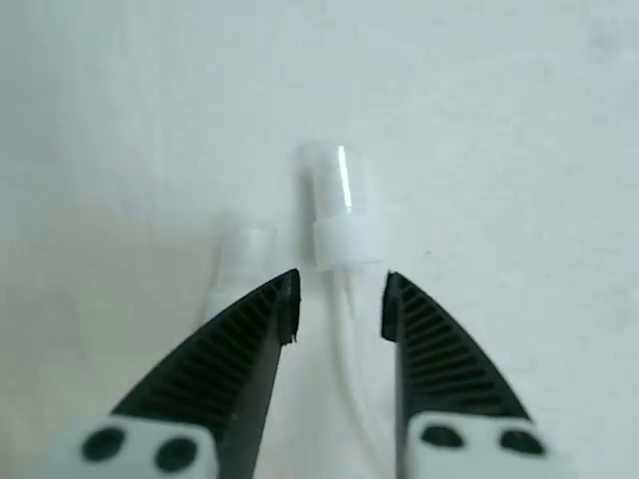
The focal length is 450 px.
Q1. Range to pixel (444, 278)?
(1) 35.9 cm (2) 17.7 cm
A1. (2) 17.7 cm

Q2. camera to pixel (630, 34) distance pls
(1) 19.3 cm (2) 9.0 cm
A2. (1) 19.3 cm

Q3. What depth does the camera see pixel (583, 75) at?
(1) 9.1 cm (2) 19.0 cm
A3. (2) 19.0 cm

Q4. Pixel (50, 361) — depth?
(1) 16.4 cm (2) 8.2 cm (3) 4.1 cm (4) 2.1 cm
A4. (1) 16.4 cm

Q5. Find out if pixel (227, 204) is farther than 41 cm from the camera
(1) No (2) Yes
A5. (1) No

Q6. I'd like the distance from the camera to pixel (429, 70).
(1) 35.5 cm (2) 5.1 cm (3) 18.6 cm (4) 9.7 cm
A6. (3) 18.6 cm

